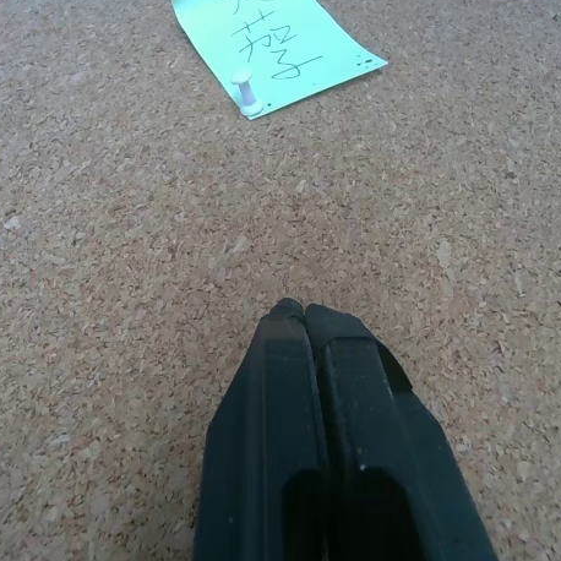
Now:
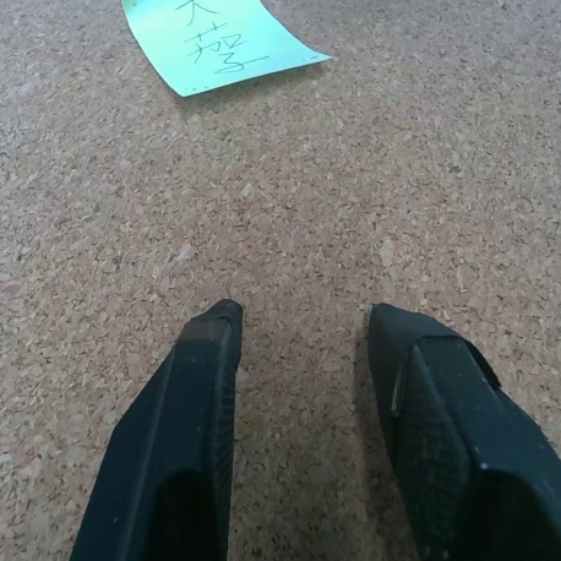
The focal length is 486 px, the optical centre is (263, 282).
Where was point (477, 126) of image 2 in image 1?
[531, 134]
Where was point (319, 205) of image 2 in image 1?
[374, 204]
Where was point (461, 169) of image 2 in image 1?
[516, 175]
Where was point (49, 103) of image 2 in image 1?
[101, 93]
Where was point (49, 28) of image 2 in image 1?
[99, 20]
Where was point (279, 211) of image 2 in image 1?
[335, 208]
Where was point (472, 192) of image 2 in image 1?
[528, 199]
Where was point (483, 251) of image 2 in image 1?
[541, 257]
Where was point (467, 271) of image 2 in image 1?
[525, 276]
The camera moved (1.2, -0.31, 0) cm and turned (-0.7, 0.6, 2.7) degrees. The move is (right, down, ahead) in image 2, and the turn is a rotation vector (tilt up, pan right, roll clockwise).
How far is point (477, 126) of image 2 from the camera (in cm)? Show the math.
Same point in image 1: (531, 134)
Lens distortion: small
Corrected for the turn = (531, 134) rotated by (0.7, -0.6, -2.7) degrees = (518, 116)
Parallax in x = 518 - 477 = 41 px
Pixels from centre = 518 - 263 = 255 px
Depth = (focal length × move right - pixels from centre × move ahead) / parallax = (486 × 1.2 - 255 × 0) / 41 = (583.2 - 0) / 41 = 583.2 / 41 = 14.2 cm
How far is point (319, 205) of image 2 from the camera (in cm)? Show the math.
Same point in image 1: (374, 204)
Lens distortion: small
Corrected for the turn = (374, 204) rotated by (0.7, -0.6, -2.7) degrees = (365, 193)
Parallax in x = 365 - 319 = 46 px
Pixels from centre = 365 - 263 = 102 px
Depth = (focal length × move right - pixels from centre × move ahead) / parallax = (486 × 1.2 - 102 × 0) / 46 = (583.2 - 0) / 46 = 583.2 / 46 = 12.7 cm
